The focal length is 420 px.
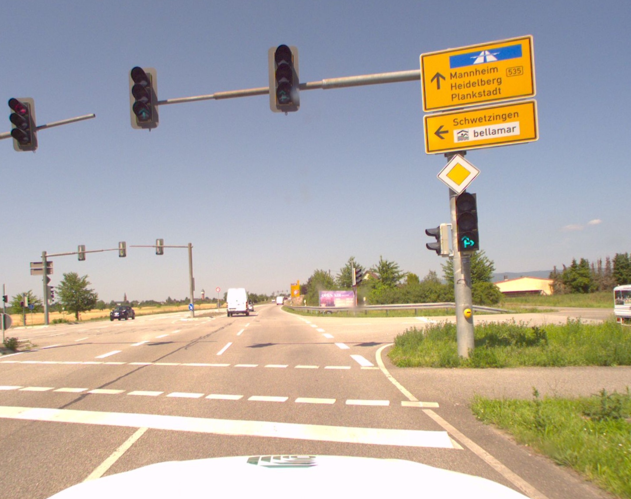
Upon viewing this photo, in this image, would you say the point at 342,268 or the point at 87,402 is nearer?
the point at 87,402

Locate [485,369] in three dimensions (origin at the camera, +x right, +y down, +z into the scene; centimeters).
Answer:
(317, 225, 812)

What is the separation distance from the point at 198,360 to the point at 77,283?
201 feet

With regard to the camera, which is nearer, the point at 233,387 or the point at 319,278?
the point at 233,387

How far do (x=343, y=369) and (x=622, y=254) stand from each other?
93586 millimetres

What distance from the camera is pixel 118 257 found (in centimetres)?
3637

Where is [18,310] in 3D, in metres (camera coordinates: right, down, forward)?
(-41.78, 8.26, 55.28)

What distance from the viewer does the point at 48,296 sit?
3511 cm

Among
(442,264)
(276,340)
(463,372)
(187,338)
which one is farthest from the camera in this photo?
(442,264)

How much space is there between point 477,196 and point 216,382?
6.09 m

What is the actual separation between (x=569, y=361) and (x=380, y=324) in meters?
12.5

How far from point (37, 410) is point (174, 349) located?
7.00 metres

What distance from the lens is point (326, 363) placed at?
9184 mm

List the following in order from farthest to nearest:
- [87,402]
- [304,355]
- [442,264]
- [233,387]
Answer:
[442,264] > [304,355] > [233,387] > [87,402]

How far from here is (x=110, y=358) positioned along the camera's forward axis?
1068 centimetres

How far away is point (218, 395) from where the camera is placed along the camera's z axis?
20.8 feet

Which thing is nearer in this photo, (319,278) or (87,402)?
(87,402)

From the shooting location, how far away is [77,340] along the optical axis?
1664 cm

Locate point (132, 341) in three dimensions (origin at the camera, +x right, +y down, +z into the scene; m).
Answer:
(-7.08, 3.46, 15.42)

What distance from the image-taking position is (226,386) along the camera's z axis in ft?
22.5

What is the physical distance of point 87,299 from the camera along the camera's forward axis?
62.1 metres

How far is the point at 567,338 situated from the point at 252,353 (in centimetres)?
902

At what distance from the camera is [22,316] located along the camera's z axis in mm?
55974
